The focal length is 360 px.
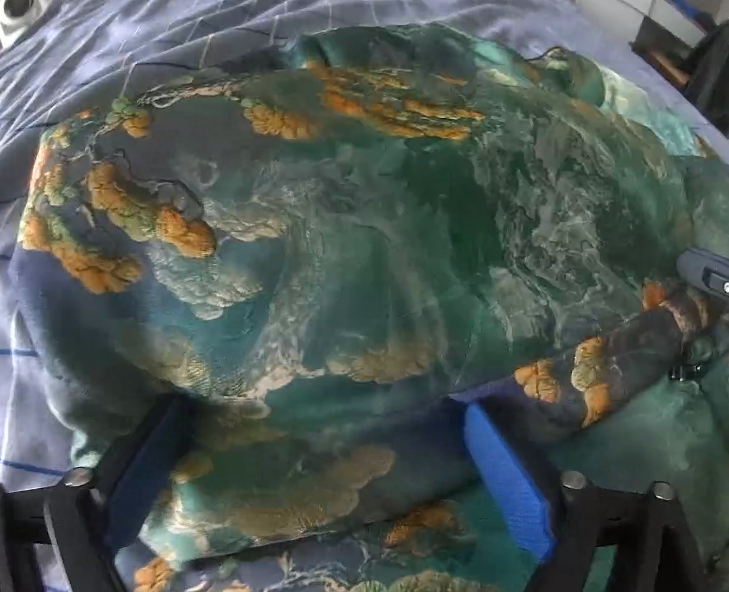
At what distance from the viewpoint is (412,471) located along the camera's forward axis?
0.337 feet

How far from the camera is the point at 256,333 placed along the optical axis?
10.1 centimetres

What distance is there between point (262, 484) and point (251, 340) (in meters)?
0.04

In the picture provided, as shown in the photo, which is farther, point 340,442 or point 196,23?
point 196,23

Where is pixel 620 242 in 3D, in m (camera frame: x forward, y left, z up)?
(0.135, -0.116, 0.024)

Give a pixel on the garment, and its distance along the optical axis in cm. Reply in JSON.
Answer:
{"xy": [355, 243], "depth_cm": 11.3}

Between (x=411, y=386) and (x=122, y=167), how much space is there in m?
0.12

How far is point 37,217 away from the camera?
3.45 inches

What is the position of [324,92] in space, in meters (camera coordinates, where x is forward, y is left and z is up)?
(0.130, 0.014, 0.081)

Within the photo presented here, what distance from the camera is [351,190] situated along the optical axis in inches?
4.60

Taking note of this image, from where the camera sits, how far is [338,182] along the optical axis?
117 mm

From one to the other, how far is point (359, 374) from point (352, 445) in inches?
0.85

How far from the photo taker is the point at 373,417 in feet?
0.34

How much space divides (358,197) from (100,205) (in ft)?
0.28

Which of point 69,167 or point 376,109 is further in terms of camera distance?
point 376,109

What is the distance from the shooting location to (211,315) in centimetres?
9.9

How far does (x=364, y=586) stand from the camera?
3.24 inches

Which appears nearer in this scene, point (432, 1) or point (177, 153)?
point (177, 153)
